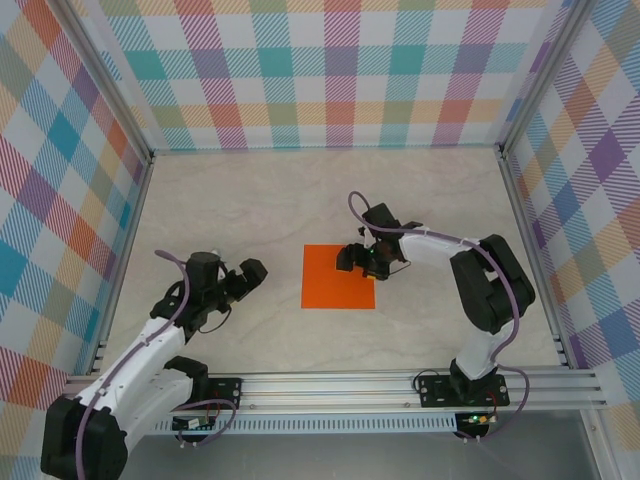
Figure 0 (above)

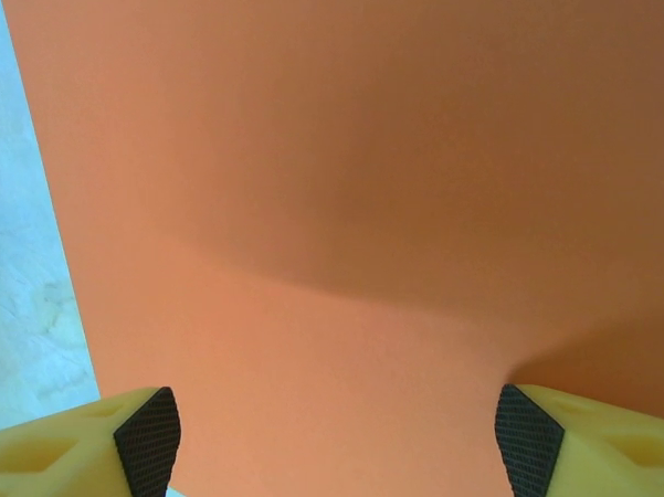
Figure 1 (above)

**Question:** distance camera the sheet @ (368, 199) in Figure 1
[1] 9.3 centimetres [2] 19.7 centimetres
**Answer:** 1

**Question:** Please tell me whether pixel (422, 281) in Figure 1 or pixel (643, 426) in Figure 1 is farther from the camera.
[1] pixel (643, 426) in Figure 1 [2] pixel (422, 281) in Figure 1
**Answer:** 2

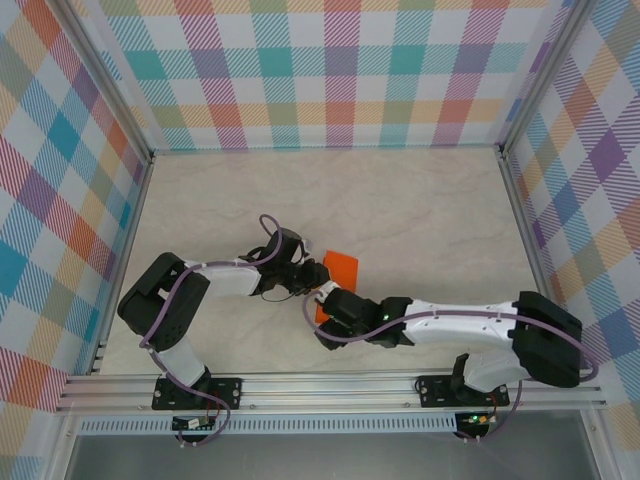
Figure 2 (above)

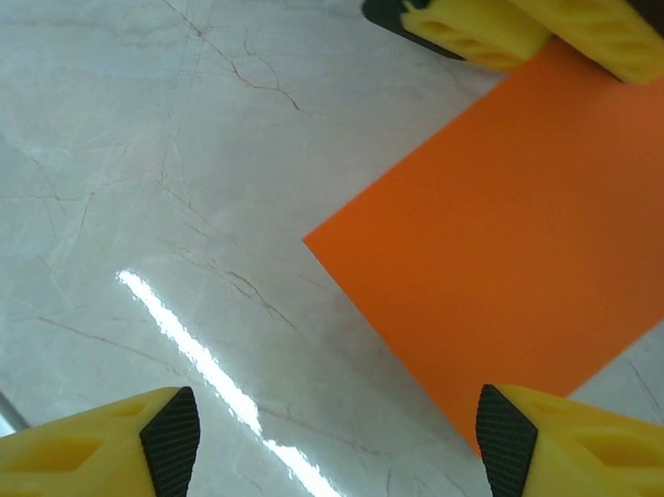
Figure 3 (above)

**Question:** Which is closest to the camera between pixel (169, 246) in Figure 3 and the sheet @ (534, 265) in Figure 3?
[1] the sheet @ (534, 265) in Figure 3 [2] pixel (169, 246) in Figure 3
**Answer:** 1

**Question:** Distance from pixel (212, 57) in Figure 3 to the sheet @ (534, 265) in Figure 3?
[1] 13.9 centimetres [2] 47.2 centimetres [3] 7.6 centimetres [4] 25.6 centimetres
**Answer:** 1

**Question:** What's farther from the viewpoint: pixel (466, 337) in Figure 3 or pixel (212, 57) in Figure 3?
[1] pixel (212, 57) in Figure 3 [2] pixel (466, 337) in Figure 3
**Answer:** 1

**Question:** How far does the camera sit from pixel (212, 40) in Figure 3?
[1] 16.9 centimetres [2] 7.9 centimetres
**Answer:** 1

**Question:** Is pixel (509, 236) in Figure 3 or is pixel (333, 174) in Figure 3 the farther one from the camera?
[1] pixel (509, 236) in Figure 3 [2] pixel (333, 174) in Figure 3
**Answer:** 2

